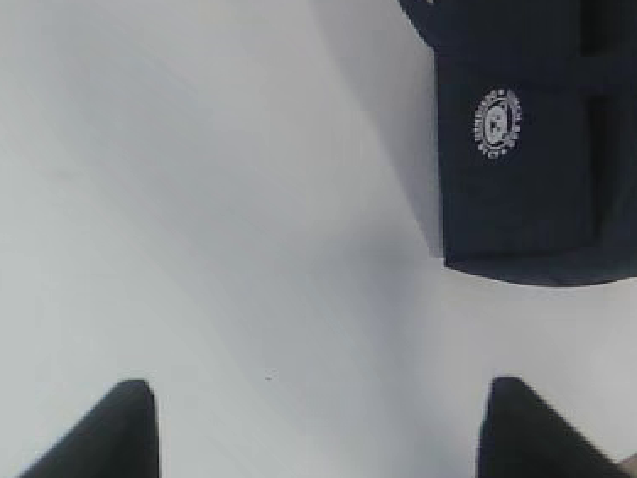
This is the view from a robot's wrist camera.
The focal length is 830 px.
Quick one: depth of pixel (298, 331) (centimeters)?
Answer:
44.2 centimeters.
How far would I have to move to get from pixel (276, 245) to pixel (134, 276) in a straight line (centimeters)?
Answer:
7.6 centimeters.
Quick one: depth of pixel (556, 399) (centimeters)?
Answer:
46.6 centimeters.
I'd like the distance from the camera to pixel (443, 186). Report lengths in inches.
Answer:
17.8 inches.
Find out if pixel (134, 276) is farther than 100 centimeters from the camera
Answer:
No.
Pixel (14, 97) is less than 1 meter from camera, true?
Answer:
Yes.
